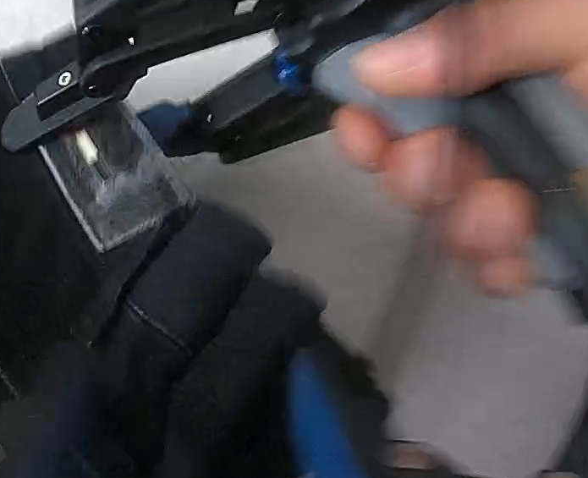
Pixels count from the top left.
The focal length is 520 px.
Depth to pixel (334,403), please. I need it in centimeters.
10.0 centimeters
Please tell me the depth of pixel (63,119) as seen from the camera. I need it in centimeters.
18.8 centimeters
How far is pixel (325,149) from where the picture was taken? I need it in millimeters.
295 millimeters
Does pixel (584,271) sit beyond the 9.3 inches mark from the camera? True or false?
false
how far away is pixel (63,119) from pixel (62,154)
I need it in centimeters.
1.4 centimeters
